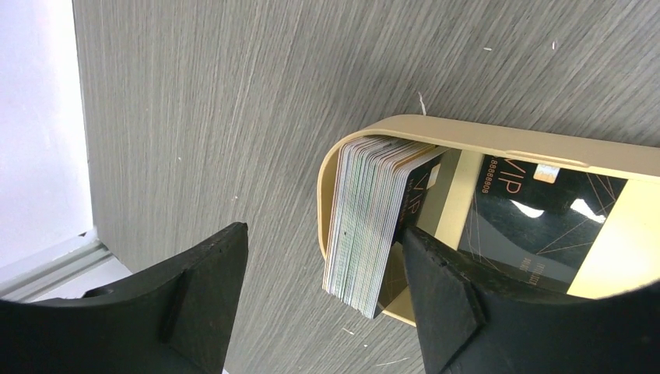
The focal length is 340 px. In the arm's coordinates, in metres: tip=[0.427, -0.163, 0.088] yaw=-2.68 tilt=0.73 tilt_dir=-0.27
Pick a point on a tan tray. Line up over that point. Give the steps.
Tan tray: pixel (601, 157)
Where the gripper would land: (334, 222)
Offset right in the image ~ 0.091 m
Offset up in the image ~ 0.040 m
Image right, in the arm's axes = (cos(yaw), sin(yaw)) = (cos(-2.68), sin(-2.68)) = (-0.895, -0.445)
Image up, in the arm's axes = (-sin(yaw), cos(yaw)) = (0.445, -0.895)
Move = offset right * image right + offset up * image up = 0.091 * (-0.895, -0.445) + 0.040 * (0.445, -0.895) = (-0.064, -0.076) m
New position = tip + move = (0.427, -0.163) + (-0.064, -0.076) = (0.363, -0.239) m
Distance to move = sqrt((-0.064)**2 + (-0.076)**2) = 0.099 m
Lined up before the move (within 0.02 m)? 0.099 >= 0.02, so no
